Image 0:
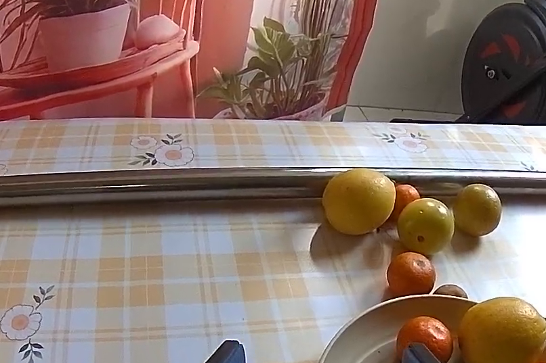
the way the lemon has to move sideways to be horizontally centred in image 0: left.
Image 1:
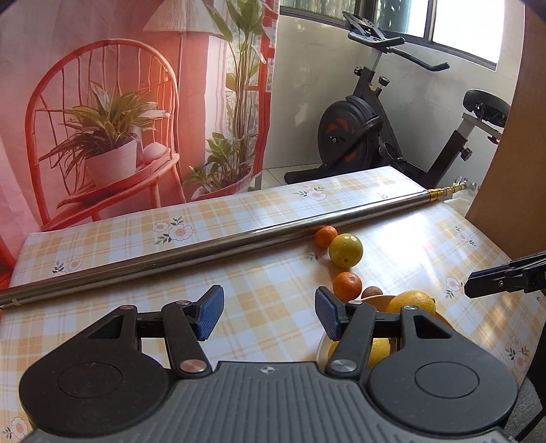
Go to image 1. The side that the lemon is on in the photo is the right.
